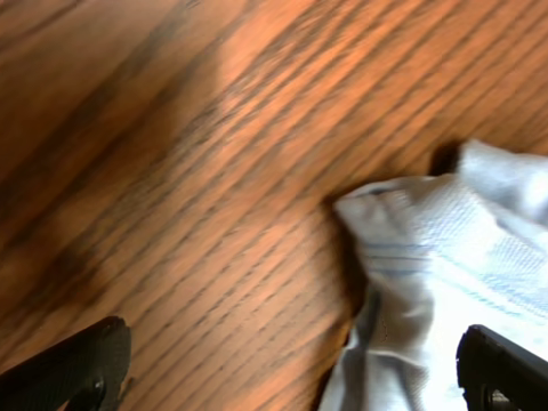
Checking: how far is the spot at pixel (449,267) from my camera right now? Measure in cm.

11 centimeters.

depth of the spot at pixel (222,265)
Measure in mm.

119 millimeters.

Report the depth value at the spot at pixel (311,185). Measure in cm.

12 centimeters.

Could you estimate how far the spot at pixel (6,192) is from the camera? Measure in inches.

4 inches.

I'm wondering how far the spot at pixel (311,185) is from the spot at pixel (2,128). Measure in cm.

8 centimeters.

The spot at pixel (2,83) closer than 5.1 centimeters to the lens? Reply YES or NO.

NO.

